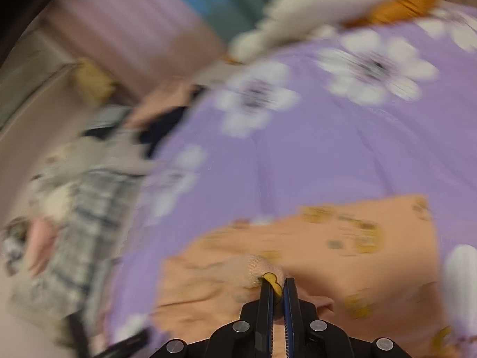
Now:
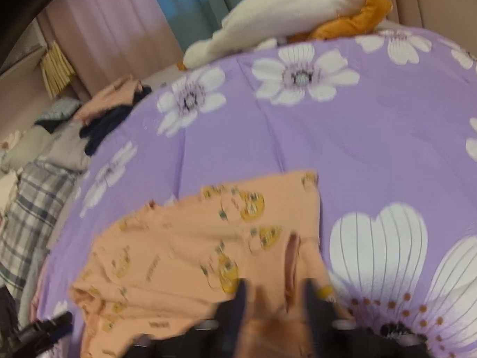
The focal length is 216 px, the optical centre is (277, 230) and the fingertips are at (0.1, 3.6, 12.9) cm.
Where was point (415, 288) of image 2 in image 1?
out of view
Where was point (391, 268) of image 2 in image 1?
out of view
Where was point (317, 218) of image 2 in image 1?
[439, 254]
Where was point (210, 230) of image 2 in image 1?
[323, 261]
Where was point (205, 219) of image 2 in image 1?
[316, 247]
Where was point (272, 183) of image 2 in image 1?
[385, 209]
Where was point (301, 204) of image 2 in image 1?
[422, 237]
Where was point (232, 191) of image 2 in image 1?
[342, 216]
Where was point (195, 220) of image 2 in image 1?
[306, 249]
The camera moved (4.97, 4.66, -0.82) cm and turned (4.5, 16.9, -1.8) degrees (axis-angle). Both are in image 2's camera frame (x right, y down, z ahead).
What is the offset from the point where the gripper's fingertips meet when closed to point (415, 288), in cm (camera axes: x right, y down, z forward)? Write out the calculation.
Same point in image 1: out of view, so can't triangulate
Depth by eye ≈ 13.7 cm
Right of the camera ≈ 10.6 cm
Down from the camera ≈ 4.5 cm
Offset = (right, down, depth) - fingertips = (10.6, 4.5, 13.7) - (0.1, 3.6, 12.9) = (10.5, 0.9, 0.8) cm
Between the fingers? no
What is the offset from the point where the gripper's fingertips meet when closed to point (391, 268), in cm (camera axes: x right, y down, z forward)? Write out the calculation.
Same point in image 1: out of view, so can't triangulate
Depth by eye ≈ 15.2 cm
Right of the camera ≈ 9.1 cm
Down from the camera ≈ 3.0 cm
Offset = (right, down, depth) - fingertips = (9.1, 3.0, 15.2) - (0.1, 3.6, 12.9) = (9.0, -0.6, 2.3) cm
Between the fingers? no
